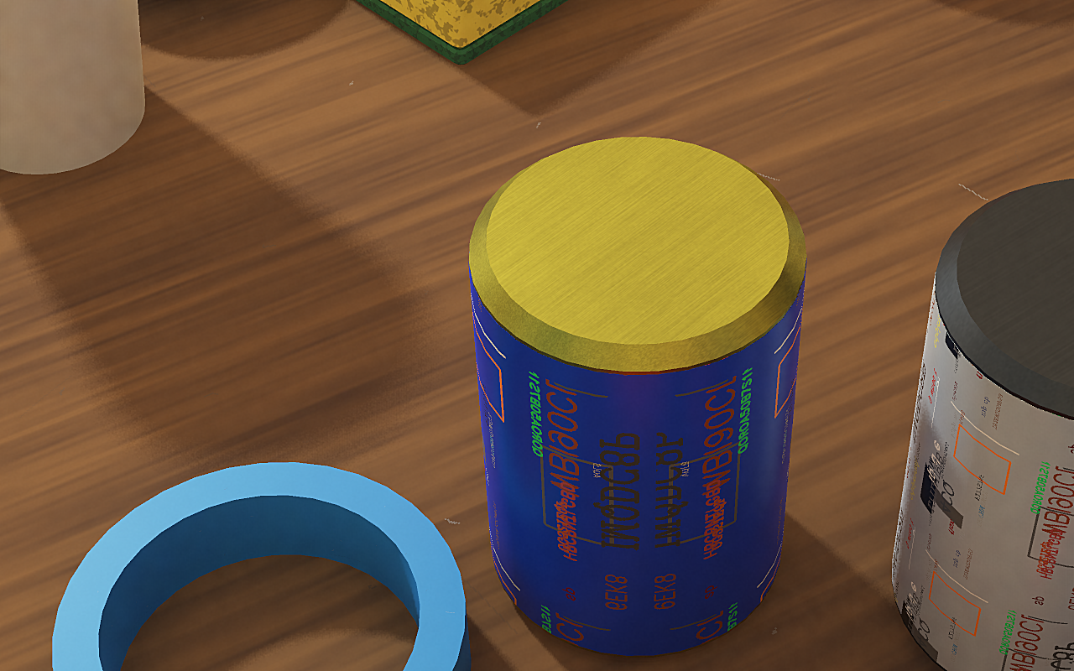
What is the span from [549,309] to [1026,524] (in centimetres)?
11.3

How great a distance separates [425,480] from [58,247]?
0.483 feet

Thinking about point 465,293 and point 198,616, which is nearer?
point 198,616

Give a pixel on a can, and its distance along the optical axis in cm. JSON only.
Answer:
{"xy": [637, 390], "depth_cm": 42.8}

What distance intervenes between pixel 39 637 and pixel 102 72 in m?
0.186

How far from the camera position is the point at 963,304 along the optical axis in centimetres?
42.9

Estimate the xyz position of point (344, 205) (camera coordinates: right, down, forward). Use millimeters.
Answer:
(-58, -39, 620)

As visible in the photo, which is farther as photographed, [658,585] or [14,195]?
[14,195]

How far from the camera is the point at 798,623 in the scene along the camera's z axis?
507mm

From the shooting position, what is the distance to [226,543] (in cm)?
52.0

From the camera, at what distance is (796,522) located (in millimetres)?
529

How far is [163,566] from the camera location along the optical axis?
1.675 feet

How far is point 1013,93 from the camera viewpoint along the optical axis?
646mm

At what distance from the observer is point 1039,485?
16.88 inches

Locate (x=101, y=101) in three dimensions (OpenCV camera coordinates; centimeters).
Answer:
(-13.2, -7.1, 62.2)

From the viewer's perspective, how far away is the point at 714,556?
47.5 centimetres

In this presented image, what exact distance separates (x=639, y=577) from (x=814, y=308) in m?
0.138

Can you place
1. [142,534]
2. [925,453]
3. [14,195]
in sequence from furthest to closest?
1. [14,195]
2. [142,534]
3. [925,453]
